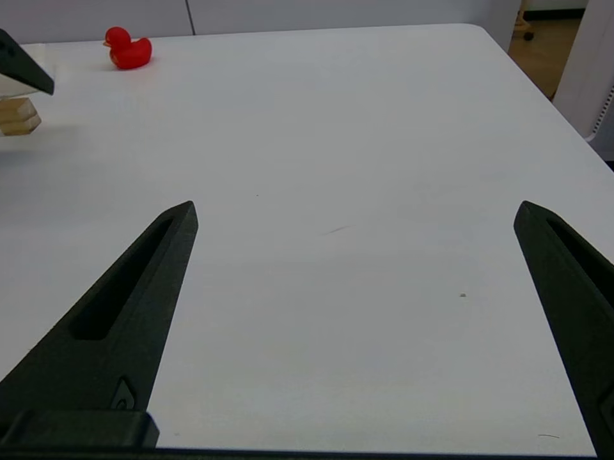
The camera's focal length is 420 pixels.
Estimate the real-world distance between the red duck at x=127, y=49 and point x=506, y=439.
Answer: 619 millimetres
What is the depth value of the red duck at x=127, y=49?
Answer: 578 millimetres
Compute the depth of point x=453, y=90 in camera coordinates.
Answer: 507 millimetres
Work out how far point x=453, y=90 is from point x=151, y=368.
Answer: 506 millimetres
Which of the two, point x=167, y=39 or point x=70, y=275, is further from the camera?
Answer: point x=167, y=39
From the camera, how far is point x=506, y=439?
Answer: 213 millimetres
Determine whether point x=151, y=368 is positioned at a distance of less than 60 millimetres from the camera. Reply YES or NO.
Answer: NO
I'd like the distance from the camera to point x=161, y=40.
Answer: 682 millimetres
